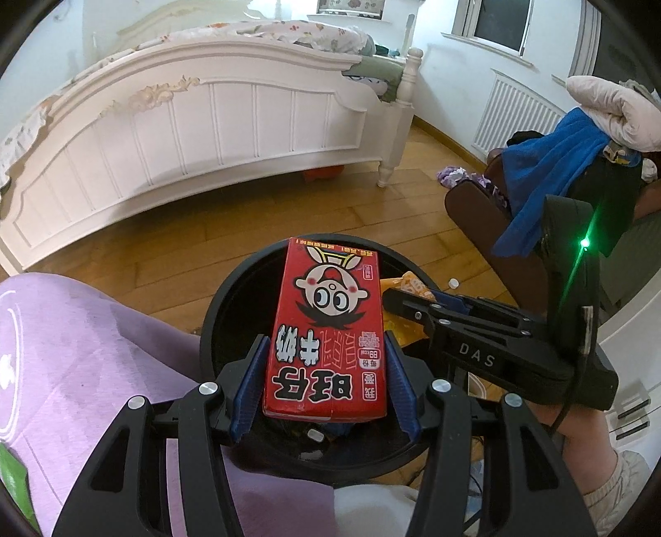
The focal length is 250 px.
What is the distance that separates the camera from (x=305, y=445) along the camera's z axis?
0.367 meters

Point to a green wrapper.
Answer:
(13, 479)

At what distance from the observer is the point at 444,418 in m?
0.060

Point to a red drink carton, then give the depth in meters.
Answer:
[328, 322], 0.112 meters

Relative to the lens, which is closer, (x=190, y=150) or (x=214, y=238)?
(x=190, y=150)

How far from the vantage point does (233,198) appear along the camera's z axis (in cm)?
104.8

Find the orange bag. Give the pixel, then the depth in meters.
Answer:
(408, 284), 0.195 meters

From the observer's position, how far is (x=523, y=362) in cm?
8.6

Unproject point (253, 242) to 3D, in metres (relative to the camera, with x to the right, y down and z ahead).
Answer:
(-0.265, -0.124, 0.911)

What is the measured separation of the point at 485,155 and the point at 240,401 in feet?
6.419

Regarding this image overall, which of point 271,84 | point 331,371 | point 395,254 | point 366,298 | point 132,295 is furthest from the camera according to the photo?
point 132,295

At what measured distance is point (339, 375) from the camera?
99mm

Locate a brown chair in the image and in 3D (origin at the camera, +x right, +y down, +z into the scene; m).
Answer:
(488, 215), at (0.683, -0.253, 0.887)

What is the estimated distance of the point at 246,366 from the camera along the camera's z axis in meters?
0.090

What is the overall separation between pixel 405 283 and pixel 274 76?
790 millimetres

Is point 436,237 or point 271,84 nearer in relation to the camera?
point 271,84

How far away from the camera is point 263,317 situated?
33.3 centimetres

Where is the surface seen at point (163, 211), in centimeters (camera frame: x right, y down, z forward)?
(-73.6, -29.3, 97.1)

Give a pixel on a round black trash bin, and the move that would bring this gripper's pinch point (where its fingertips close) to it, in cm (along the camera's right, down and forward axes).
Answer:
[218,313], offset (-10.8, 0.4, 11.3)

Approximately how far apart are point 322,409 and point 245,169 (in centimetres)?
93.8

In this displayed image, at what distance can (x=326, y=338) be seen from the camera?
10.8cm

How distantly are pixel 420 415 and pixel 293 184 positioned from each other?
46.90 inches
